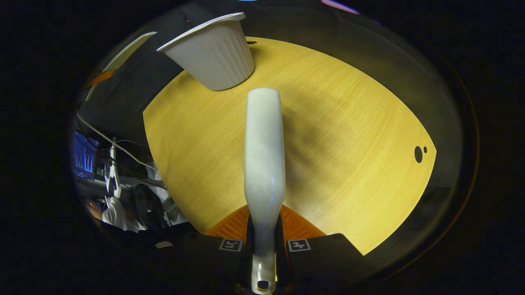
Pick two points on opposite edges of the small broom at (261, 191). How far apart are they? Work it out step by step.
Actual span ≈ 3.4 cm
Opposite edges: (244, 191), (284, 191)
Apparent span = 284 − 244 = 40 px
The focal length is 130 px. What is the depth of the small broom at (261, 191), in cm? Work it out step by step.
Depth = focal length × actual span ÷ apparent span = 130 × 3.4 ÷ 40 = 11.1 cm
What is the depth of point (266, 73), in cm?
30.8
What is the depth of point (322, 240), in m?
0.06
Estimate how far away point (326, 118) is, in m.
0.26
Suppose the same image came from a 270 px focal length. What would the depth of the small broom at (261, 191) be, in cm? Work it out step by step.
Depth = focal length × actual span ÷ apparent span = 270 × 3.4 ÷ 40 = 22.9 cm
